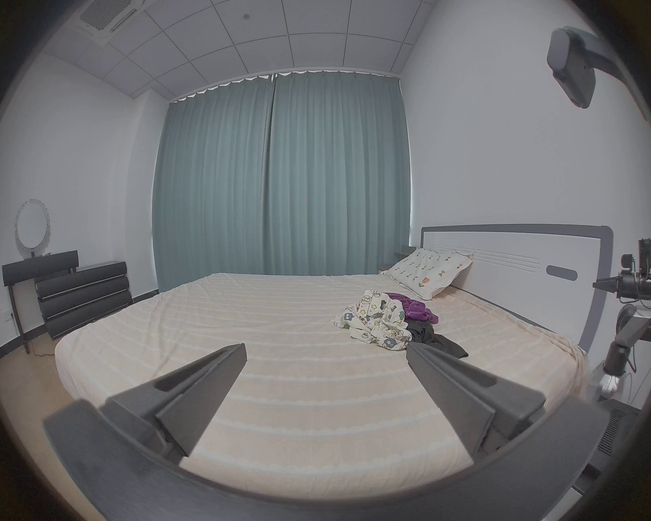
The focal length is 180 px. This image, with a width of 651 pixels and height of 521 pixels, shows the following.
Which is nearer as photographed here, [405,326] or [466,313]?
[405,326]

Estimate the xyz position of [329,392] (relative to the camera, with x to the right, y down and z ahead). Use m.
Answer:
(0.010, 0.318, 0.363)

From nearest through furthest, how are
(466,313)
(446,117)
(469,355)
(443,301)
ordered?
1. (469,355)
2. (466,313)
3. (443,301)
4. (446,117)

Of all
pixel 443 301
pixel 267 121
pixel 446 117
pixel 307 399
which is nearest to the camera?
pixel 307 399

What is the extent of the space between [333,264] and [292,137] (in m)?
1.511

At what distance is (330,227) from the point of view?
1864 mm

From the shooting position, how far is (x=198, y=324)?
2.062 feet

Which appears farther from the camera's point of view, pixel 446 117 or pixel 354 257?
pixel 354 257

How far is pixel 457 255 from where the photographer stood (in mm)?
989

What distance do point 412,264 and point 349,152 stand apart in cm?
135.3

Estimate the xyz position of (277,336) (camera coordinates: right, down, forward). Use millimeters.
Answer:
(-174, 279, 600)

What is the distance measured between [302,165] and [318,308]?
1.562 m

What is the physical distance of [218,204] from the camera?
181.3cm

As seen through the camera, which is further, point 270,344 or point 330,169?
point 330,169

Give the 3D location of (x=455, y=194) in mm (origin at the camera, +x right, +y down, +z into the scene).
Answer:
(962, -488, 1065)

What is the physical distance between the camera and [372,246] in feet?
6.266

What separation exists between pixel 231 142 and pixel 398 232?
7.325 feet

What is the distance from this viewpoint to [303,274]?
6.342 ft

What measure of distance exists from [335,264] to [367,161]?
1.198 meters

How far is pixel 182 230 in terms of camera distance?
185.3 centimetres

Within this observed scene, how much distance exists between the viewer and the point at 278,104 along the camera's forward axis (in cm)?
163.1

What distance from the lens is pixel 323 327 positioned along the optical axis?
0.682 metres

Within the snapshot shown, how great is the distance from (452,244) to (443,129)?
96.4 cm
